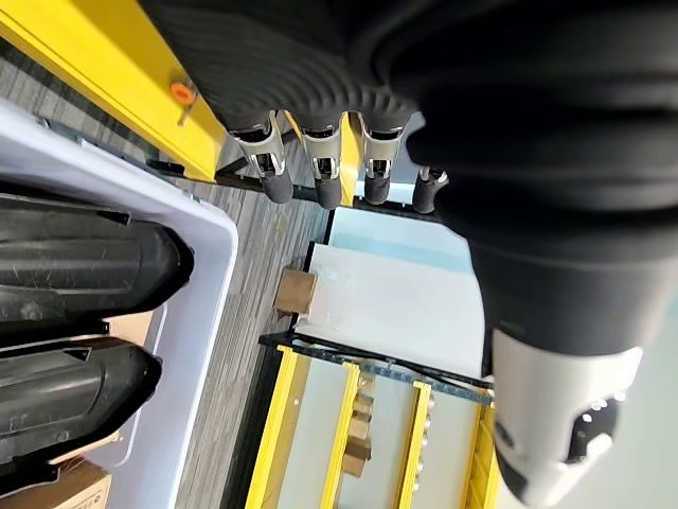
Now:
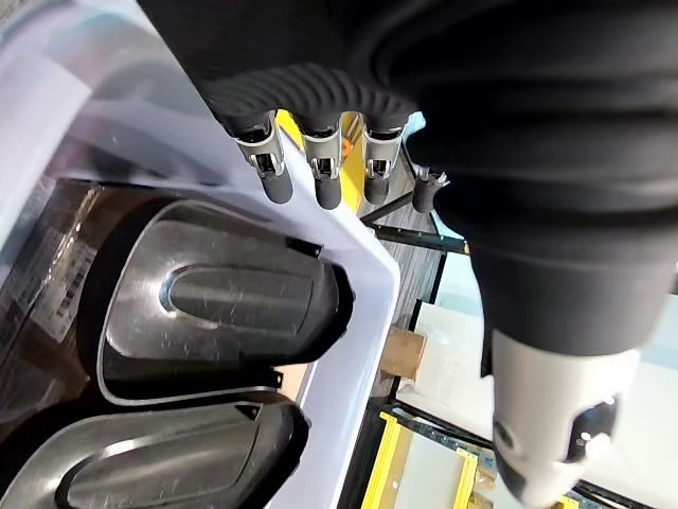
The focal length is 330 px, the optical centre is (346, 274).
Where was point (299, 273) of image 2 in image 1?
[120, 236]
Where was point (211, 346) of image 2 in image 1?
[31, 308]
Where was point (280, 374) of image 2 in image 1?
[106, 323]
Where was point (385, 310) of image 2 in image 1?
[226, 259]
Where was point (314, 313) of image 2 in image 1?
[148, 269]
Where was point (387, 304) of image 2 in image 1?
[228, 254]
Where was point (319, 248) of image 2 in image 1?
[125, 215]
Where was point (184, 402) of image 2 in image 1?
[7, 354]
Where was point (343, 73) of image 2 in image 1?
on the gripper
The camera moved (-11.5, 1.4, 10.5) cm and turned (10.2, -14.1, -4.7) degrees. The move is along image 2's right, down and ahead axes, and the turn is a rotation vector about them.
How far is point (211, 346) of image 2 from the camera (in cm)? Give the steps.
In image 1: (31, 308)
Lens distortion: small
Corrected for the turn = (31, 308) rotated by (-10.2, 14.1, 4.7) degrees = (150, 339)
Shift in x = 150 - 211 = -61 px
Pixels from centre = 150 - 346 = -196 px
Depth = (focal length * move right - pixels from centre * move ahead) / shift = (330 * (-11.5) - (-196) * 10.5) / (-61) = (-3795 - (-2058)) / (-61) = -1737 / (-61) = 28.5 cm
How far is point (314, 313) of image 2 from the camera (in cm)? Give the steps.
In image 1: (148, 269)
Lens distortion: small
Corrected for the turn = (148, 269) rotated by (-10.2, 14.1, 4.7) degrees = (244, 314)
Shift in x = 244 - 314 = -70 px
Pixels from centre = 244 - 346 = -102 px
Depth = (focal length * move right - pixels from centre * move ahead) / shift = (330 * (-11.5) - (-102) * 10.5) / (-70) = (-3795 - (-1071)) / (-70) = -2724 / (-70) = 38.9 cm
